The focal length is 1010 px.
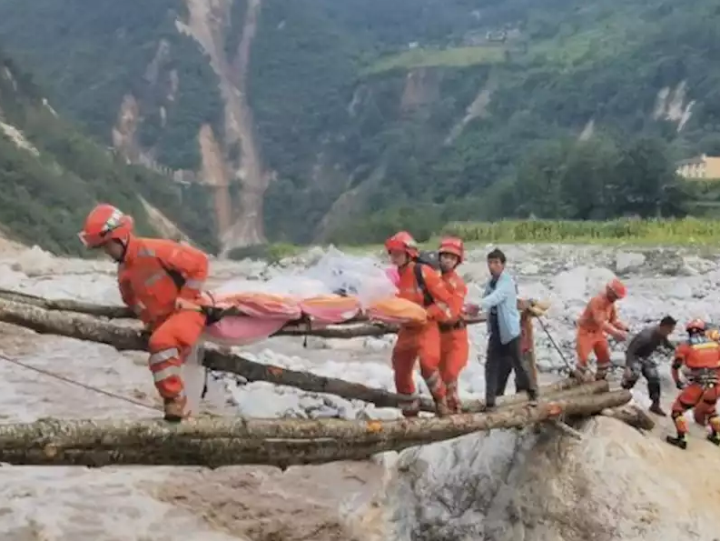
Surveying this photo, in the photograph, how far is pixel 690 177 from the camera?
54.9 meters

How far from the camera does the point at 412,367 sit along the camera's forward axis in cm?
741

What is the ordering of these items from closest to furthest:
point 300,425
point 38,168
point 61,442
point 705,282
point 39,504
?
point 61,442 → point 300,425 → point 39,504 → point 705,282 → point 38,168

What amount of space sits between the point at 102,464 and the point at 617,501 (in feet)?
12.7

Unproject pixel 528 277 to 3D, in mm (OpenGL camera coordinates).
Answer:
(4443, -191, -26375)

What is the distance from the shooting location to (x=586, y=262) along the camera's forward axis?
2901 centimetres

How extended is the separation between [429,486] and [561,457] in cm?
131

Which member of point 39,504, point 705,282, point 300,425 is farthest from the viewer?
point 705,282

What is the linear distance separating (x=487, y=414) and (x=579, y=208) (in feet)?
143

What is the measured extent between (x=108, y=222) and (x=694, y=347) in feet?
18.9

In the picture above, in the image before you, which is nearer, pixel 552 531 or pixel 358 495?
pixel 552 531

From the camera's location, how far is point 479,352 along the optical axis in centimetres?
1626

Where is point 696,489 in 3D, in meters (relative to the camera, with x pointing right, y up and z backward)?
(2.70, -1.75, -7.89)

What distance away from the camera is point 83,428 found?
5145 millimetres

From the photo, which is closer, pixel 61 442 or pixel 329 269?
pixel 61 442

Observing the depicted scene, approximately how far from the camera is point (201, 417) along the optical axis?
18.4 ft

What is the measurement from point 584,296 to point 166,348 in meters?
17.3

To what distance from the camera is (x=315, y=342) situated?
18.8m

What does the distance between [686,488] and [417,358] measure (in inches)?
95.2

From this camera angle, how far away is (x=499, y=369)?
25.6 ft

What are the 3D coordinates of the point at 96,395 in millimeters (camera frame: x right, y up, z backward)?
(-3726, -1784, -14514)

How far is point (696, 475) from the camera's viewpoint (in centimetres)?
813

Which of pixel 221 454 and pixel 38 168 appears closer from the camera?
pixel 221 454
